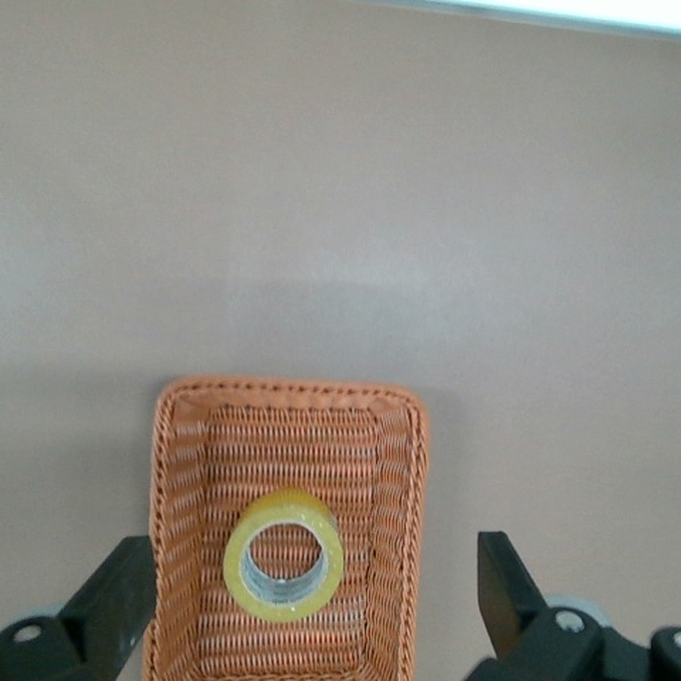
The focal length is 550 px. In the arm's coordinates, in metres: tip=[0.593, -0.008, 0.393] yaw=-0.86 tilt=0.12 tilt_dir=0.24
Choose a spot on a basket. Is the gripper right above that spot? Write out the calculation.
Basket: at (237, 440)
Going straight down, the gripper lands at: (318, 401)
Gap right in the image ≈ -0.079 m
Gap up in the image ≈ -0.040 m
Image right, in the arm's axes = (cos(yaw), sin(yaw)) = (cos(-0.86), sin(-0.86)) = (0.652, -0.758)
Image up, in the arm's axes = (-sin(yaw), cos(yaw)) = (0.758, 0.652)
Move = gap right × image right + gap up × image up = -0.079 × (0.652, -0.758) + (-0.040) × (0.758, 0.652) = (-0.082, 0.034) m
Target = tip + move = (0.593, -0.008) + (-0.082, 0.034) = (0.511, 0.026) m
Length of the move = √((-0.082)² + 0.034²) = 0.089 m
Lined up (within 0.02 m)? 0.089 ≥ 0.02, so no
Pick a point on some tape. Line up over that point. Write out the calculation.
Tape: at (271, 599)
Going straight down, the gripper lands at: (318, 401)
Gap right in the image ≈ -0.046 m
Gap up in the image ≈ -0.187 m
Image right, in the arm's axes = (cos(yaw), sin(yaw)) = (cos(-0.86), sin(-0.86)) = (0.652, -0.758)
Image up, in the arm's axes = (-sin(yaw), cos(yaw)) = (0.758, 0.652)
Move = gap right × image right + gap up × image up = -0.046 × (0.652, -0.758) + (-0.187) × (0.758, 0.652) = (-0.172, -0.087) m
Target = tip + move = (0.593, -0.008) + (-0.172, -0.087) = (0.421, -0.095) m
Length of the move = √((-0.172)² + (-0.087)²) = 0.193 m
Lined up already (within 0.02 m)? 0.193 ≥ 0.02, so no
